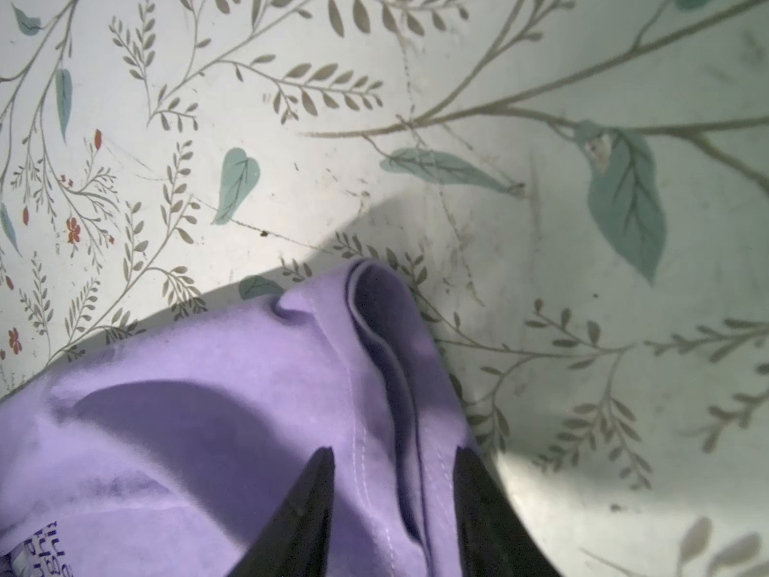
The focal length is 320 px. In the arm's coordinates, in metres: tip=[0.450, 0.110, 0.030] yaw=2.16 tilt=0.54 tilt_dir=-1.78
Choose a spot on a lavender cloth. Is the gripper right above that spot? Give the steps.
Lavender cloth: pixel (130, 470)
Going straight down, the gripper lands at: (405, 443)
Gap right in the image ≈ -0.153 m
Gap up in the image ≈ -0.048 m
Image right, in the arm's axes = (cos(yaw), sin(yaw)) = (cos(2.16), sin(2.16)) = (-0.556, 0.831)
Image up, in the arm's axes = (-sin(yaw), cos(yaw)) = (-0.831, -0.556)
Move = gap right × image right + gap up × image up = -0.153 × (-0.556, 0.831) + (-0.048) × (-0.831, -0.556) = (0.125, -0.100) m
Target = tip + move = (0.450, 0.110) + (0.125, -0.100) = (0.575, 0.010) m
Length of the move = √(0.125² + (-0.100)²) = 0.160 m
Lined up (within 0.02 m)? 0.160 ≥ 0.02, so no
